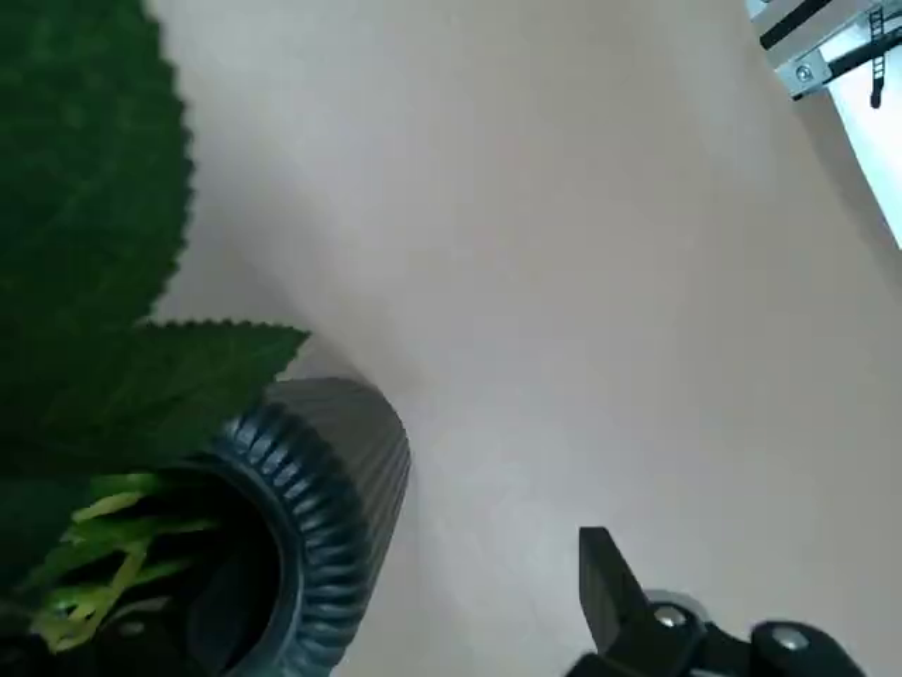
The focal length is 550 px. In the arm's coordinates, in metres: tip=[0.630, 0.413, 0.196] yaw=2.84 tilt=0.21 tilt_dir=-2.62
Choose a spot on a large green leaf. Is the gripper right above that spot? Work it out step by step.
Large green leaf: pixel (95, 168)
Spot straight below the gripper: (399, 448)
Gap right in the image ≈ -0.063 m
Gap up in the image ≈ 0.084 m
Image right, in the arm's axes = (cos(yaw), sin(yaw)) = (cos(2.84), sin(2.84)) = (-0.955, 0.297)
Image up, in the arm's axes = (-sin(yaw), cos(yaw)) = (-0.297, -0.955)
Move = gap right × image right + gap up × image up = -0.063 × (-0.955, 0.297) + 0.084 × (-0.297, -0.955) = (0.035, -0.099) m
New position = tip + move = (0.630, 0.413) + (0.035, -0.099) = (0.665, 0.314) m
Distance to move = √(0.035² + (-0.099)²) = 0.105 m
Lined up (within 0.02 m)? 0.105 ≥ 0.02, so no
